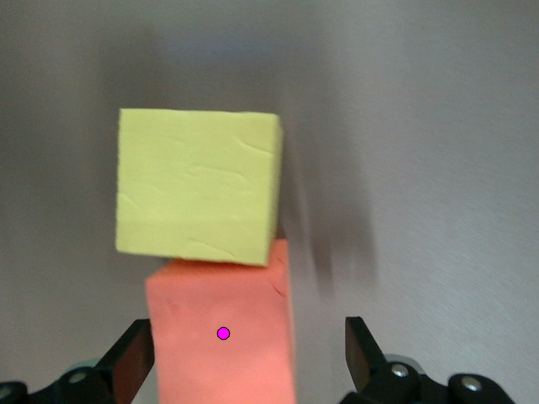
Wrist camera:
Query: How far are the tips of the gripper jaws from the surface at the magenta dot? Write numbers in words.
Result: Three centimetres.
